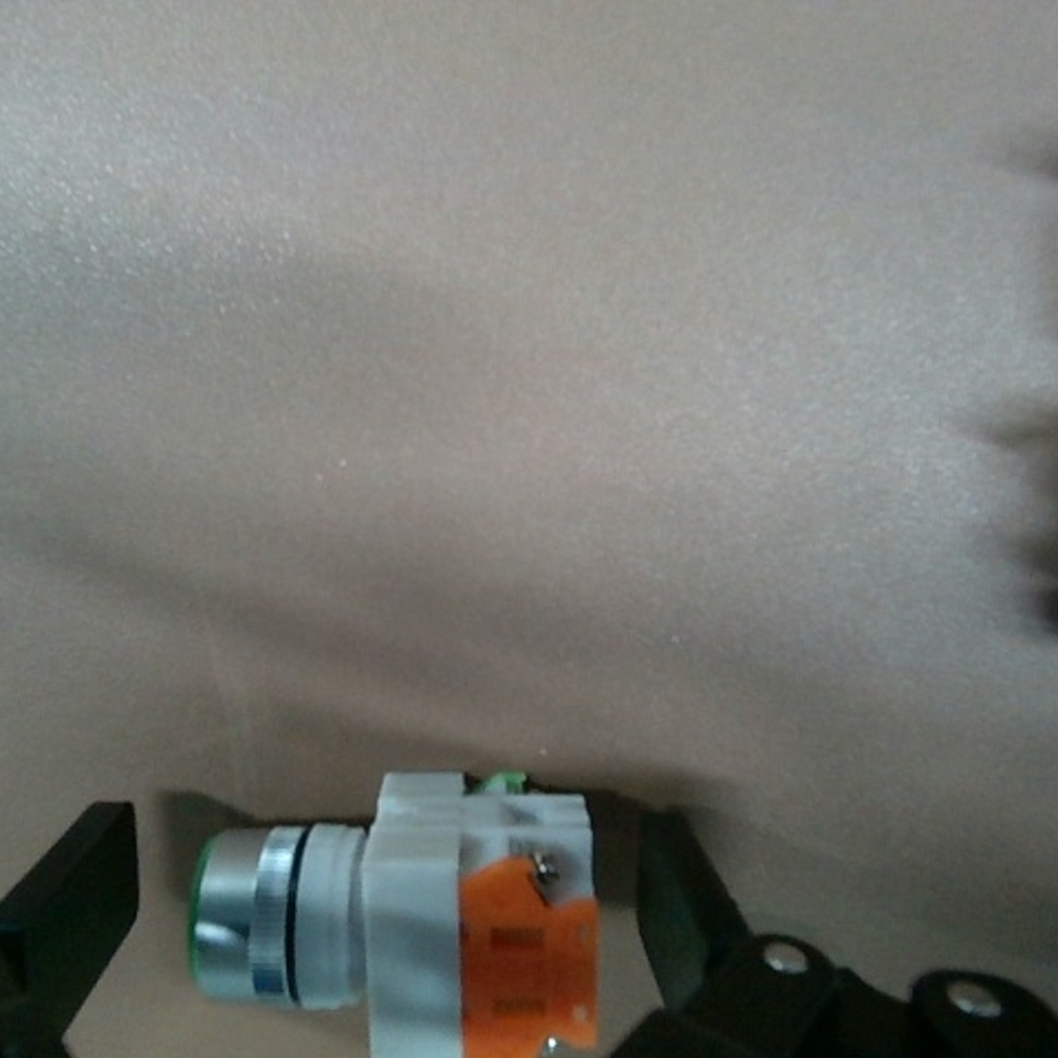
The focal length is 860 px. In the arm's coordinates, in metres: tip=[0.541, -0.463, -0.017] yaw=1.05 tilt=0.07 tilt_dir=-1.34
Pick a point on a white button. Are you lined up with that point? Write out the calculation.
White button: pixel (393, 924)
Where the gripper would land: (389, 861)
Error right in the image: about 0.006 m
Error up in the image: about 0.012 m (as if seen from straight overhead; perspective puts the point's pixel below the landing spot)
Image right, in the arm's axes = (cos(yaw), sin(yaw)) = (cos(1.05), sin(1.05)) = (0.498, 0.867)
Image up, in the arm's axes = (-sin(yaw), cos(yaw)) = (-0.867, 0.498)
Move = error right * image right + error up * image up = 0.006 * (0.498, 0.867) + 0.012 * (-0.867, 0.498) = (-0.007, 0.011) m
Target = tip + move = (0.541, -0.463) + (-0.007, 0.011) = (0.534, -0.452) m
Distance to move = sqrt((-0.007)^2 + 0.011^2) = 0.013 m
Lined up (within 0.02 m)? 0.013 < 0.02, so yes
